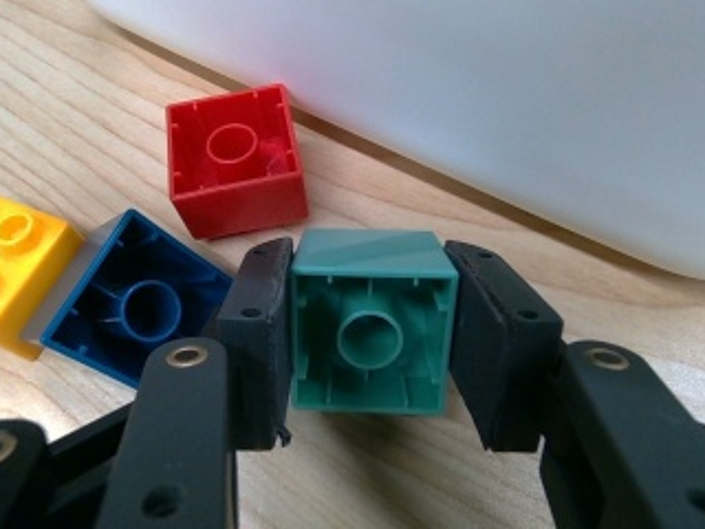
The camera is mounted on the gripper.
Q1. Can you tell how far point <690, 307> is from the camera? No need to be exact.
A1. About 118 millimeters.

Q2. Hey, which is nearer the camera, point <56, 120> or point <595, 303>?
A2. Point <595, 303>.

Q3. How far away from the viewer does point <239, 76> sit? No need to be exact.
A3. About 138 millimeters.

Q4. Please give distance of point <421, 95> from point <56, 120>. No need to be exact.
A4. About 124 millimeters.

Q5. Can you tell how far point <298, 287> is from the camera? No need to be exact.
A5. About 86 millimeters.

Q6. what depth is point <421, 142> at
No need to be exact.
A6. About 118 millimeters.

